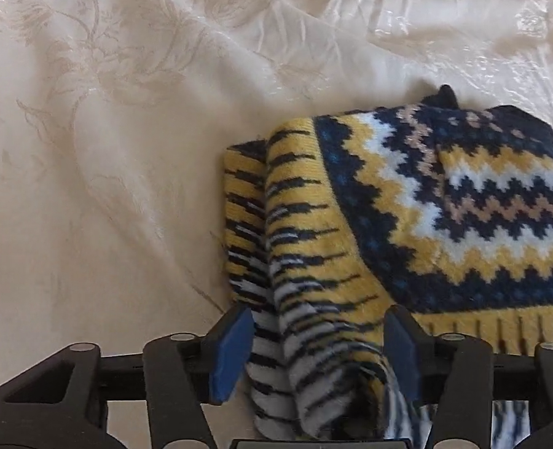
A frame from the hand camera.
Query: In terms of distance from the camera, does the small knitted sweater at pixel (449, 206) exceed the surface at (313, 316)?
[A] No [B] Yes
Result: B
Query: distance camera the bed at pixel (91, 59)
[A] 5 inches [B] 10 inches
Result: B
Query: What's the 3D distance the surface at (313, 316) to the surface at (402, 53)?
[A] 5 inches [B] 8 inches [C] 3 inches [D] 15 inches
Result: B
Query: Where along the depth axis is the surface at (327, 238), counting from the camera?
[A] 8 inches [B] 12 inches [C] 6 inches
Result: A
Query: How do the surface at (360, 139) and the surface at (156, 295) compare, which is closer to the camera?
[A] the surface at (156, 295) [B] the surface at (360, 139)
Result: A
